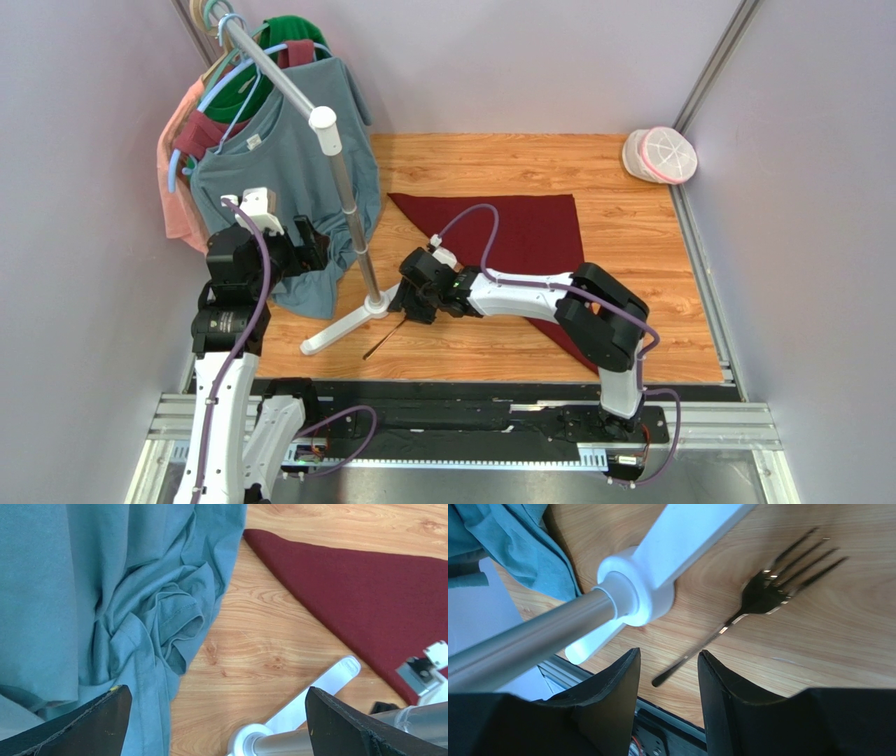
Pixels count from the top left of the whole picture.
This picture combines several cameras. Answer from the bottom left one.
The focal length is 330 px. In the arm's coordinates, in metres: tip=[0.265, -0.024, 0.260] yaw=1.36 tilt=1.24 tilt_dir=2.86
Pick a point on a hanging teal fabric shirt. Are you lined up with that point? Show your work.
Hanging teal fabric shirt: at (6, 567)
Where the gripper would land if it went straight down: (173, 742)
Error right in the image ≈ -0.109 m
Error up in the image ≈ 0.065 m
Image right, in the arm's axes = (cos(yaw), sin(yaw)) = (cos(1.36), sin(1.36)) = (0.209, 0.978)
Image up, in the arm's axes = (-sin(yaw), cos(yaw)) = (-0.978, 0.209)
Move = error right * image right + error up * image up = -0.109 * (0.209, 0.978) + 0.065 * (-0.978, 0.209) = (-0.086, -0.093) m
Target = tip + move = (0.265, -0.024) + (-0.086, -0.093) = (0.179, -0.117) m
Length of the move = sqrt((-0.086)^2 + (-0.093)^2) = 0.127 m
Lined up (within 0.02 m)? 0.127 >= 0.02, so no
